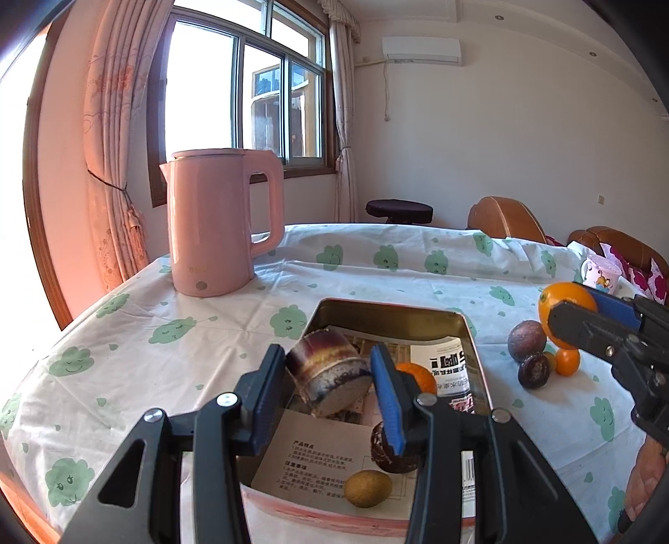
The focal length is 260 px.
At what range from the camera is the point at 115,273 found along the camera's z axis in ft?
2.149

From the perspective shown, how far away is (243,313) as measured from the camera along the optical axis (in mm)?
315

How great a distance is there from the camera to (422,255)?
0.425 metres

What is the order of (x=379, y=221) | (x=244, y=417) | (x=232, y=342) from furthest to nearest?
(x=379, y=221) > (x=232, y=342) > (x=244, y=417)

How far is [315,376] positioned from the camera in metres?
0.103

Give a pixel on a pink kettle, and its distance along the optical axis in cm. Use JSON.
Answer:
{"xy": [218, 222], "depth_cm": 32.8}

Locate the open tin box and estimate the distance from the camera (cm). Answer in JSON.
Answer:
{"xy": [473, 347], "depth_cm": 18.8}

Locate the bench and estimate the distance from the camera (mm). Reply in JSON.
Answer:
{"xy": [399, 209], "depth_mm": 1978}

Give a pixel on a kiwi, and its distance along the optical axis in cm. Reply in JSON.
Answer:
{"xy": [368, 488], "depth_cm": 11.0}

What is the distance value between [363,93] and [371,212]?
4.438 ft

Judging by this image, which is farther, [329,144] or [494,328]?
[329,144]

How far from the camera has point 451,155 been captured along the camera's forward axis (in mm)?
2018

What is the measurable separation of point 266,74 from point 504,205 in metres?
1.793

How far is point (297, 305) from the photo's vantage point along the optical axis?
0.332 meters

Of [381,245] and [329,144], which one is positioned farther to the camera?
[329,144]

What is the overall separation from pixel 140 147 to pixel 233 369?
0.989 metres

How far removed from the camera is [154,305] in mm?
313

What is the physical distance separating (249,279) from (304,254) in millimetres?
104

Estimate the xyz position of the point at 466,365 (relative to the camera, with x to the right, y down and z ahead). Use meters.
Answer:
(0.127, 0.073, 0.202)

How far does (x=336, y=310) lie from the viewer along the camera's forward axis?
0.266 metres

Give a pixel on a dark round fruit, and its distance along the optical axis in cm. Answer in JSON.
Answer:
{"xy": [383, 450], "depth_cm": 13.0}

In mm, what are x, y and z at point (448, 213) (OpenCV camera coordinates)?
(1195, -725, 2264)
